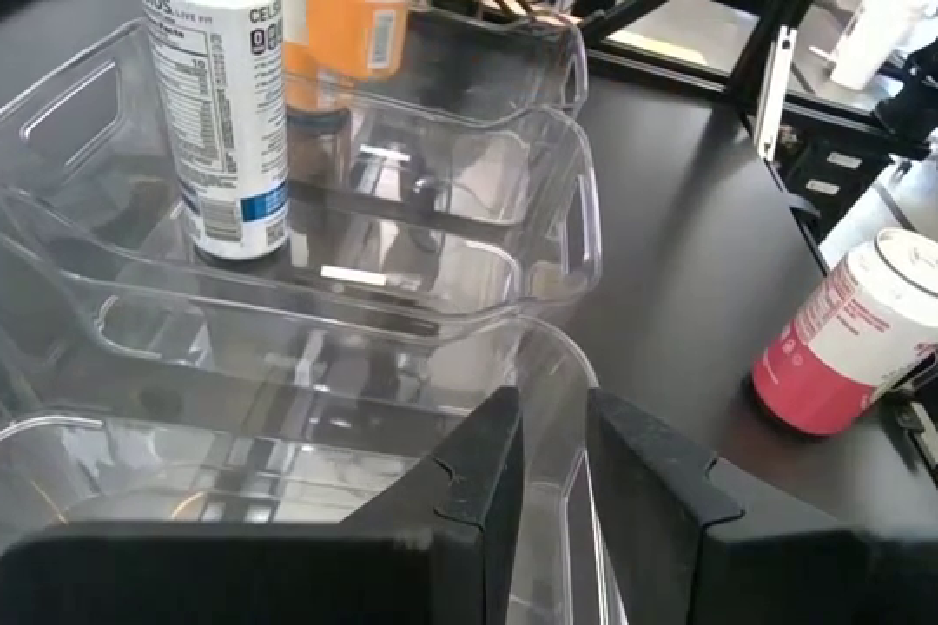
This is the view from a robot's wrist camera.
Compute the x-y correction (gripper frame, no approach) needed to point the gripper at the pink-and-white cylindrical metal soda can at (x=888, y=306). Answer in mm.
right by 178, down by 33
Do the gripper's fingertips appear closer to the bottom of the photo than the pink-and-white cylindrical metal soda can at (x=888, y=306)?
yes
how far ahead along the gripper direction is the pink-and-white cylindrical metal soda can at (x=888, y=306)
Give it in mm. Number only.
167
